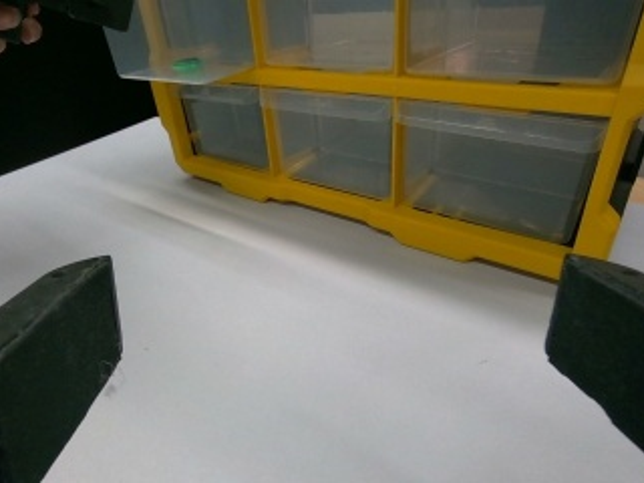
Query: Could you estimate how far the point at [614, 131] is from the camera?
Result: 8.8 inches
Query: What is the distance between the camera and the point at [548, 65]?
Result: 9.3 inches
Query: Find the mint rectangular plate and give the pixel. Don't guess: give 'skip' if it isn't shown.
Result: skip
Query: From the camera, how far is the cabinet @ [429, 91]? Don't guess: give 'skip' if it isn't shown.
Result: 10.6 inches
